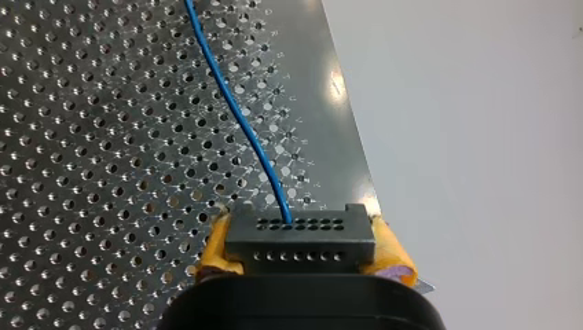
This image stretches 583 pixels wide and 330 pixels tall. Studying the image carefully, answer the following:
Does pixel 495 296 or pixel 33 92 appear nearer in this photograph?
pixel 33 92

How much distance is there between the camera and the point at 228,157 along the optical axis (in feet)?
1.16

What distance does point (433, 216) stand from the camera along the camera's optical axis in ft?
1.27

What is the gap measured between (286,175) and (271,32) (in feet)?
0.42

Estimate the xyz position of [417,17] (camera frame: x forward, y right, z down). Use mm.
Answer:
(393, 117, -151)

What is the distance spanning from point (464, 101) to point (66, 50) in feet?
1.17

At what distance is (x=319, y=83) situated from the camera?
36.8 cm

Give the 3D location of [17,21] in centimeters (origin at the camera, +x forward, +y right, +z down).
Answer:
(34.5, -23.0, -13.0)

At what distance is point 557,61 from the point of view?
1.341ft

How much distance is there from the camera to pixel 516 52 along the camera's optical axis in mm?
403

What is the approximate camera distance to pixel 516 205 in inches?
15.65

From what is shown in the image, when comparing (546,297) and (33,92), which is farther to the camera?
(546,297)

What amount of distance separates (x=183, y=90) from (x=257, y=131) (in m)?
0.07

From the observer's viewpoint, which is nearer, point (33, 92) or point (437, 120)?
point (33, 92)

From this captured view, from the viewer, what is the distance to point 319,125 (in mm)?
366

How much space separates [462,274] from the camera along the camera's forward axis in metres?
0.39

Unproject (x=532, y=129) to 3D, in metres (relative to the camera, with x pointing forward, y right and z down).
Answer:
(0.402, 0.231, -0.045)

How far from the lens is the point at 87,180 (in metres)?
0.34

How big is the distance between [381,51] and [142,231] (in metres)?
0.27

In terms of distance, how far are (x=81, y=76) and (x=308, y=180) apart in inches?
8.25

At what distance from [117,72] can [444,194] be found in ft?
1.02
